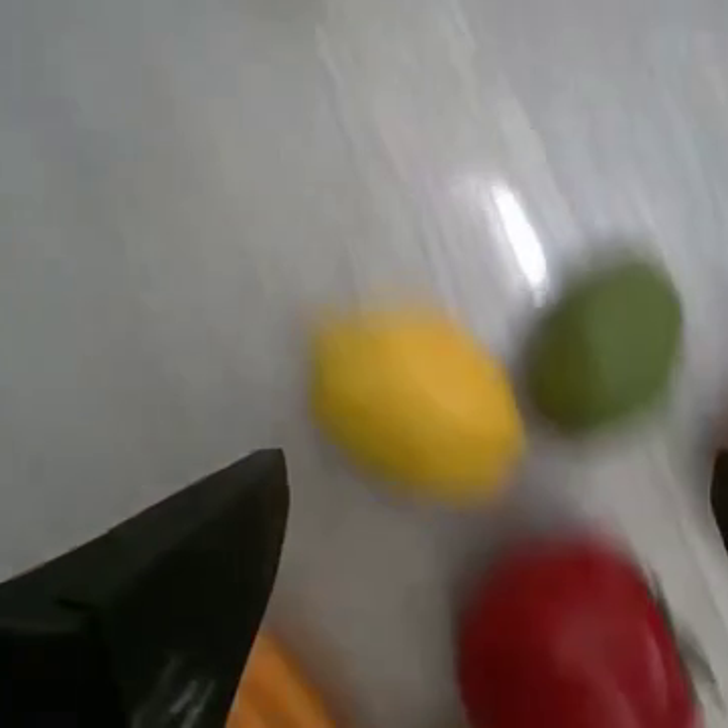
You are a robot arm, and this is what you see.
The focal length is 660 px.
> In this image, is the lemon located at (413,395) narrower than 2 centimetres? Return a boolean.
false
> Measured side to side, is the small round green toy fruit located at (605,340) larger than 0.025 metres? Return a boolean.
true
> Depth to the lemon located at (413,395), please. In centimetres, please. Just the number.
18.6
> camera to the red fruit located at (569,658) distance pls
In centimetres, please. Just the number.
17.0
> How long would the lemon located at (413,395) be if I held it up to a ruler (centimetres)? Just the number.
7.1
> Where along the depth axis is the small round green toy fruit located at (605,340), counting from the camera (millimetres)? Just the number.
191
